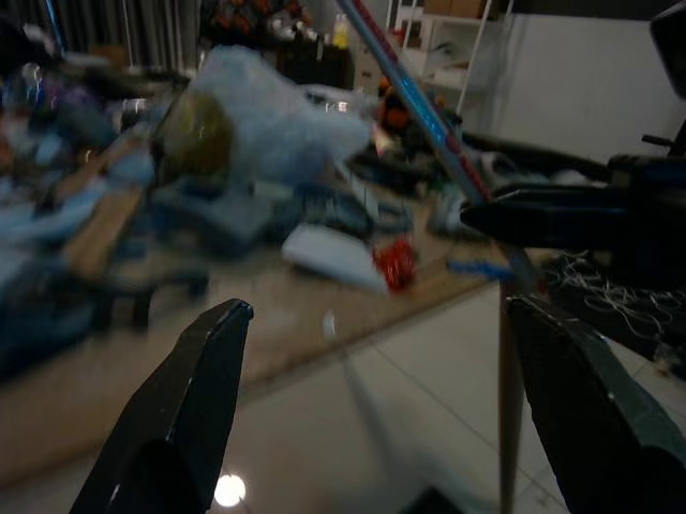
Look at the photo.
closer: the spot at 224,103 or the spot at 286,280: the spot at 286,280
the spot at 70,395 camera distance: 21.0 cm
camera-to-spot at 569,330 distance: 8.5 cm
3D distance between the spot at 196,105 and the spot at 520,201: 28.8 cm
